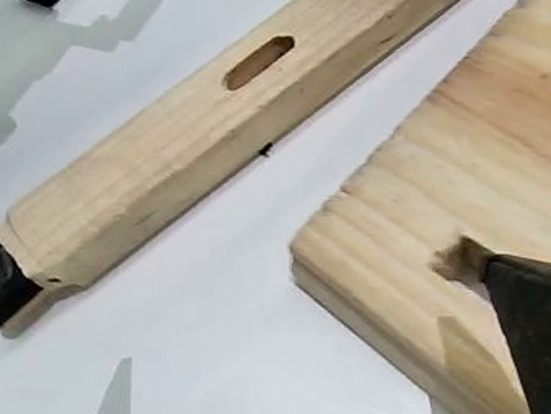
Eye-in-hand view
Question: camera to pixel <137, 398> distance pls
I need it in centimetres. Number only.
Answer: 15.1

Question: Using depth, how far is pixel <281, 28> from pixel <178, 243> in centimetres? Number only.
Answer: 9.1

Question: Find the depth of pixel <178, 243>. I need it in centimetres. Number only.
Answer: 17.4

Question: Measure how far pixel <80, 370> and pixel <186, 158> are from each other. I need it in centimetres. Number only.
Answer: 8.0

Question: Quick check: how far is pixel <2, 369> from pixel <426, 256> in centimetres? Number only.
Answer: 14.3

